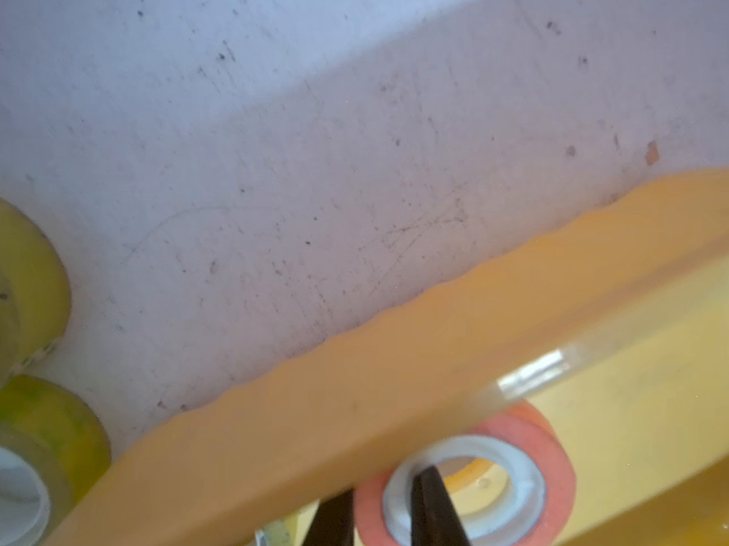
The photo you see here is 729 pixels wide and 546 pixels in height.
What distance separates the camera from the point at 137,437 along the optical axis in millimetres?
115

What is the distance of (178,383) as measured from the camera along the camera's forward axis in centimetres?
11.1

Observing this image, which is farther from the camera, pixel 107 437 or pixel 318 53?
pixel 107 437

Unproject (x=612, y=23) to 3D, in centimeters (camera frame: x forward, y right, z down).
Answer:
(9.7, 6.6, -6.2)

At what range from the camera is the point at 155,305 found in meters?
0.105

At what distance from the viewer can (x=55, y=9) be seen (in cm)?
8.7

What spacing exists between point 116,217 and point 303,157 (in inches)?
1.96

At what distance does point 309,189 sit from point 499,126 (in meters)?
0.054

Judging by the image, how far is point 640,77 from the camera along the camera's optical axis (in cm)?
10.1

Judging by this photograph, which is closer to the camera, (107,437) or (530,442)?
(530,442)

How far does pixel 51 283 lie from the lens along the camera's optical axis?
0.096 metres

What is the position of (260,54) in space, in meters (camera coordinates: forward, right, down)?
(0.092, -0.025, -0.049)

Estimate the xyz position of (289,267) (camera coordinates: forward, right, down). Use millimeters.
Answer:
(106, -21, -1)

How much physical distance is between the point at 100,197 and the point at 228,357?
0.166 ft

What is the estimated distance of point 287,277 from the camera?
107mm

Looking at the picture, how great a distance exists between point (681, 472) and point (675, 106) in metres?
0.125

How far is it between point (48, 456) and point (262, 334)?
0.057 m

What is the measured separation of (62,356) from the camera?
106 millimetres

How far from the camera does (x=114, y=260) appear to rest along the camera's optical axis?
101 mm

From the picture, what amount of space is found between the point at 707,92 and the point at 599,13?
0.040 m
